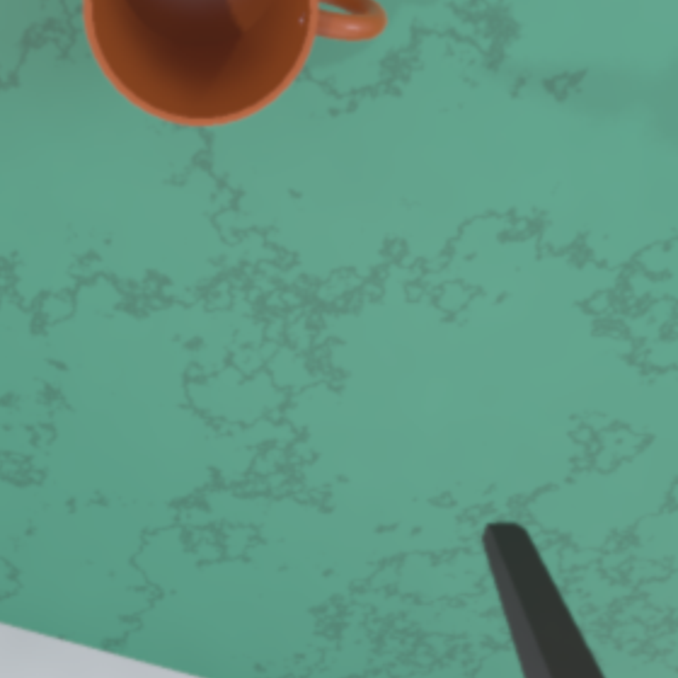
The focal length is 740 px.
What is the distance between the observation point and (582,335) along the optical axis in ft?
1.726

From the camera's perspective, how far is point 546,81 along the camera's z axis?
0.406 m

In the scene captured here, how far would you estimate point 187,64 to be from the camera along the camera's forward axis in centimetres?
33.1

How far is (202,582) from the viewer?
640mm

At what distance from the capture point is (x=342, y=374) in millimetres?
515

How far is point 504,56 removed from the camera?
394 mm

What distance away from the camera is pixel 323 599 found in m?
0.679
